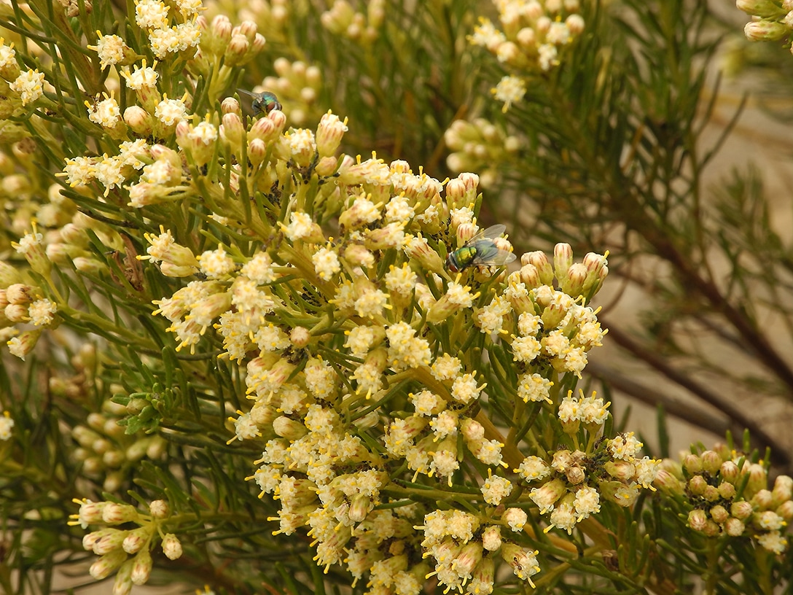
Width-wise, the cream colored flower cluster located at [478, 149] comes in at 1.4 cm.
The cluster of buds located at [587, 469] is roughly 1.5 cm across.
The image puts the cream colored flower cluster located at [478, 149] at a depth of 23.1 cm.
